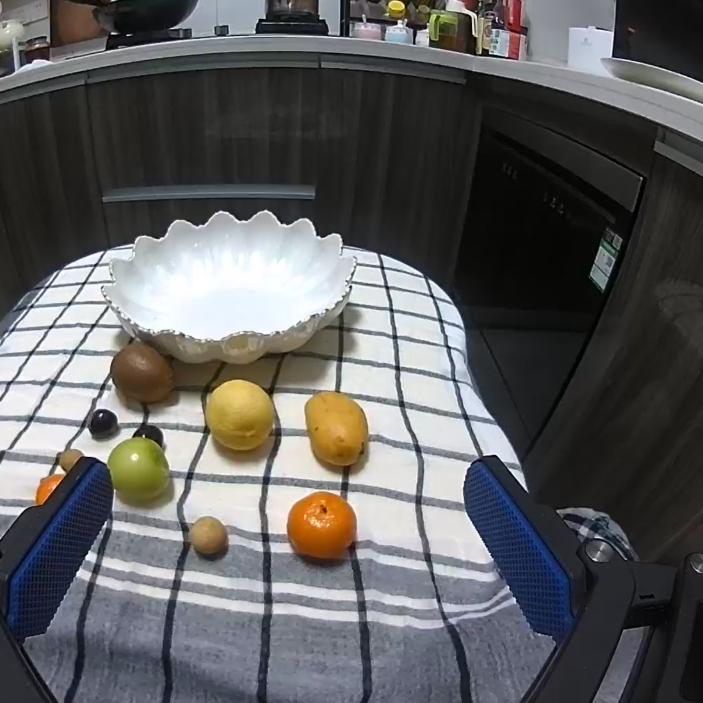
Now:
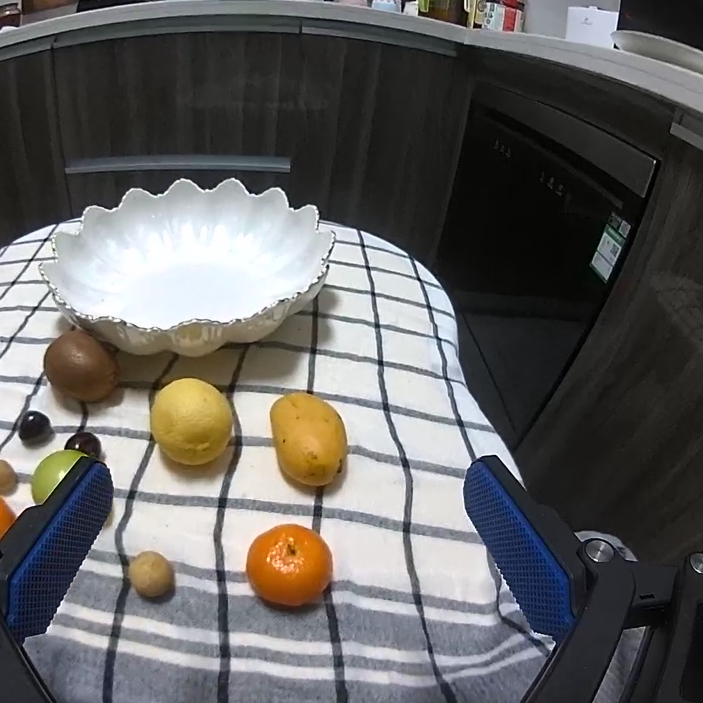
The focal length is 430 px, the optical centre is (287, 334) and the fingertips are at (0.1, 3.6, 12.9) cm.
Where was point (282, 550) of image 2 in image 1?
[315, 509]
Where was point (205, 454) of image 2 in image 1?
[252, 440]
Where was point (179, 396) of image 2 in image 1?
[230, 393]
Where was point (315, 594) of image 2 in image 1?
[342, 550]
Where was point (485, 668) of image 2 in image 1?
[484, 612]
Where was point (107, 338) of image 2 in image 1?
[166, 348]
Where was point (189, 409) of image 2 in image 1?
[239, 403]
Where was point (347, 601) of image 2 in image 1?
[369, 557]
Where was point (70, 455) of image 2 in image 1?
[138, 443]
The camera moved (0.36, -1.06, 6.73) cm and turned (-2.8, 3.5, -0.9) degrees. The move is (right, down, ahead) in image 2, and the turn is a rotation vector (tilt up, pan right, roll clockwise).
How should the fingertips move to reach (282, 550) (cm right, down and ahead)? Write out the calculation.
In image 1: (315, 509)
Lens distortion: too large to triangulate
Depth by eye: about 20.5 cm
Right of the camera: about -0.3 cm
Down from the camera: about 11.3 cm
Offset = (right, down, depth) - fingertips = (-0.3, 11.3, 20.5) - (0.1, 3.6, 12.9) = (-0.4, 7.7, 7.6) cm
Between the fingers? no
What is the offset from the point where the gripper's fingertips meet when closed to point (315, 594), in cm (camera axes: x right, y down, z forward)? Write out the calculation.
In image 1: (342, 550)
Lens distortion: too large to triangulate
Depth by eye: about 20.0 cm
Right of the camera: about 1.5 cm
Down from the camera: about 14.0 cm
Offset = (right, down, depth) - fingertips = (1.5, 14.0, 20.0) - (0.1, 3.6, 12.9) = (1.4, 10.4, 7.1) cm
Between the fingers? no
